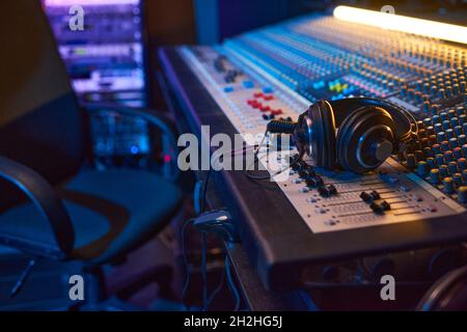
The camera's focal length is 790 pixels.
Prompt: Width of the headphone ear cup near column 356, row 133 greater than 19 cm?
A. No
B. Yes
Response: A. No

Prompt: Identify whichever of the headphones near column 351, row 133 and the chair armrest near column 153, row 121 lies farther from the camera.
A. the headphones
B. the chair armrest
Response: B. the chair armrest

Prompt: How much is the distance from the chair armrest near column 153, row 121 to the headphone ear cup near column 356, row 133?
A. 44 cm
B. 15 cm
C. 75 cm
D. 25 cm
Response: C. 75 cm

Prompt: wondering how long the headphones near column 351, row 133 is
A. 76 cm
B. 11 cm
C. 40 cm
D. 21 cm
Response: D. 21 cm

